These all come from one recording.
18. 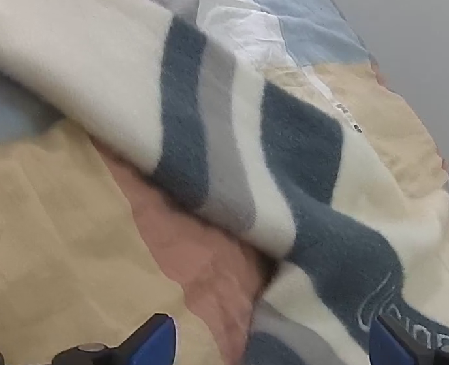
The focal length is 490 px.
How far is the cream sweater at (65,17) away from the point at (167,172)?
Approximately 12.1 cm.
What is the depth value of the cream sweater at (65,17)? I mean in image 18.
It's 28.5 cm away.
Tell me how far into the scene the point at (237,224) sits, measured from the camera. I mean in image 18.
It's about 29.3 cm away.
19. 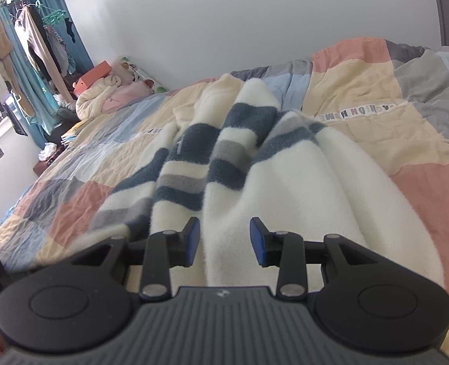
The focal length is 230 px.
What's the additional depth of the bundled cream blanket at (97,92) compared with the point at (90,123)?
The bundled cream blanket at (97,92) is 73.0 cm farther back.
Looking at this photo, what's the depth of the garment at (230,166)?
It's roughly 27.2 cm from the lens.
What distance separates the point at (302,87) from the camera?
51.0 cm, roughly.
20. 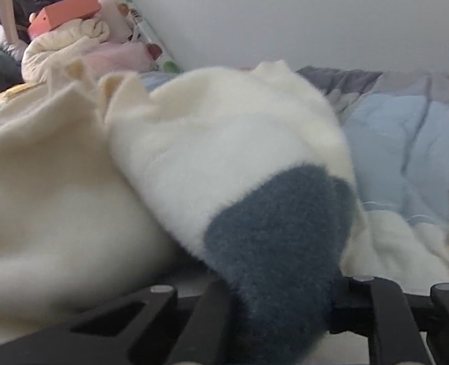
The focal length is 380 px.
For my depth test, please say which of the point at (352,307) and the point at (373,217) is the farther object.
That would be the point at (373,217).
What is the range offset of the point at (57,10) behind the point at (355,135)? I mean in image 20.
The point at (57,10) is 128.1 cm farther back.
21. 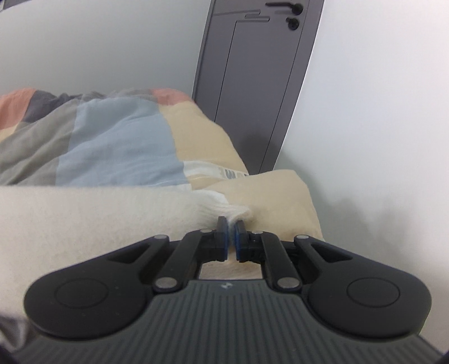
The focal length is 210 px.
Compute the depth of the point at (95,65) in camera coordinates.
Around 99.1 cm.
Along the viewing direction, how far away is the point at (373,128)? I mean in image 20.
It's 42.0 cm away.
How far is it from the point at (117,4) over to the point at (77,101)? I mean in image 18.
I'd say 10.7 cm.
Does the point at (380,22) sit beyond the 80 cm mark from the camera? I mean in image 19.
Yes.
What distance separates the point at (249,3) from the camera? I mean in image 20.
About 154.1 cm from the camera.
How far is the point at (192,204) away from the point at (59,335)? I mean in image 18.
Estimated: 11.9 cm.
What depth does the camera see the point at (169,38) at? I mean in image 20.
About 185.1 cm.
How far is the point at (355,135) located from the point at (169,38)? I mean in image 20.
Somewhere around 165.0 cm.
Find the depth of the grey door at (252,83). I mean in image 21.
About 86.8 cm from the camera.
